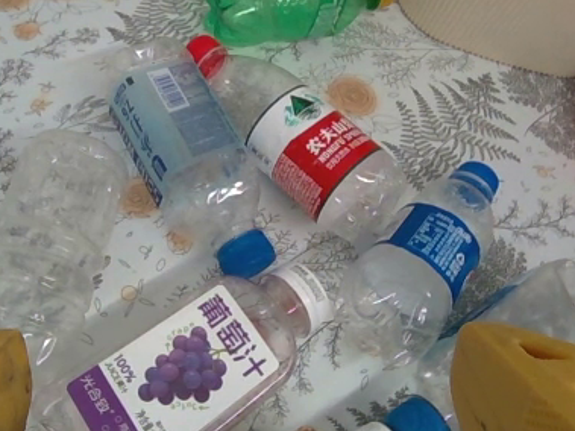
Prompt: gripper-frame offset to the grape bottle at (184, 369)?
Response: left 1.0 in, down 6.2 in, forward 5.7 in

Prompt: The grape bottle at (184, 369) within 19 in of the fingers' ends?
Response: yes

